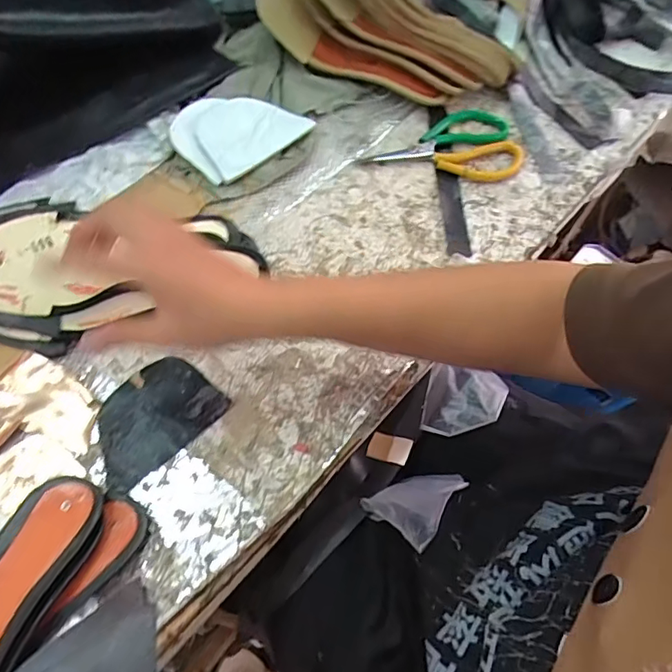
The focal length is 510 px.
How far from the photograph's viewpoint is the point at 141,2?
2.003 ft

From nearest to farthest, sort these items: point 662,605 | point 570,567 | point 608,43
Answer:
point 662,605, point 570,567, point 608,43

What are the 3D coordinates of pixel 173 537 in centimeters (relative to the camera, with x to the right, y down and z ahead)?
(-12.3, 15.2, 38.3)

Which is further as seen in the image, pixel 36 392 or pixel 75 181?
pixel 75 181

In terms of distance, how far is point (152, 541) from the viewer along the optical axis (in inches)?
14.99

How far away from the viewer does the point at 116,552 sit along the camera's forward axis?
1.186 feet

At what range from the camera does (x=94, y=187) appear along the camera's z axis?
0.520m

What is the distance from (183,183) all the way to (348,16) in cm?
29.4

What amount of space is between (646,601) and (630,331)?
15.5 cm

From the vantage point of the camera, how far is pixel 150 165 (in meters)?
0.545

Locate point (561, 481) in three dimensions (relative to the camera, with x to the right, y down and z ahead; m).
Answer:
(0.186, 0.121, 0.418)

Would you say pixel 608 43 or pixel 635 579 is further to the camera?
pixel 608 43

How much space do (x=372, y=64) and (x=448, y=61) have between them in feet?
0.305

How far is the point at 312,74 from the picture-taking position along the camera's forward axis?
618 mm

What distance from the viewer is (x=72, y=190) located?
1.696ft

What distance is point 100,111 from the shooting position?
0.568 meters

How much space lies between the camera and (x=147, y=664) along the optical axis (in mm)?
235

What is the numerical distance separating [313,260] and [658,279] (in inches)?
11.98

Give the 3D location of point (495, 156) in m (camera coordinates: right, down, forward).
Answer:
(0.181, -0.205, 0.577)

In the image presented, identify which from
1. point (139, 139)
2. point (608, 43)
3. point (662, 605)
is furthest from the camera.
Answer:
point (608, 43)

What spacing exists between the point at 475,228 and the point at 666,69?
0.343 metres

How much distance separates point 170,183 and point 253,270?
16.3cm
